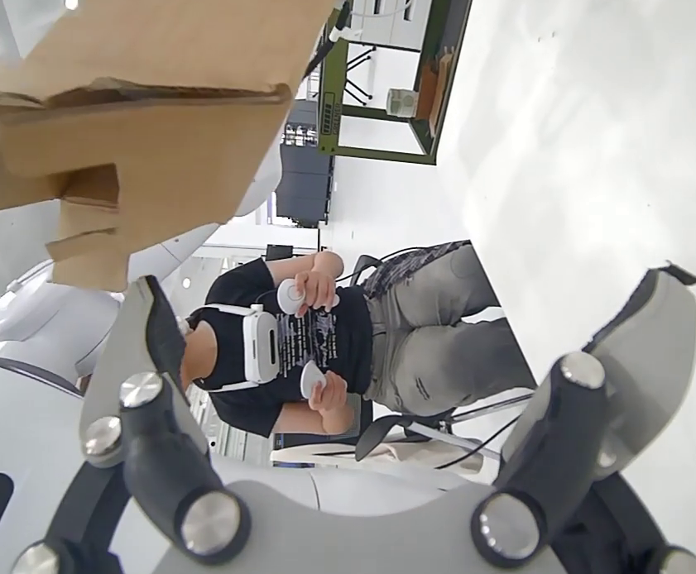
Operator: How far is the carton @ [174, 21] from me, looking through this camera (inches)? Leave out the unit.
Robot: 4
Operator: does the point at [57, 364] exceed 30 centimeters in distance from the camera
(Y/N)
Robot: Y.
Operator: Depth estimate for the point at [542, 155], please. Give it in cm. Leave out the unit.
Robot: 34
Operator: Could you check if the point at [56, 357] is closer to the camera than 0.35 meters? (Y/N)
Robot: N.
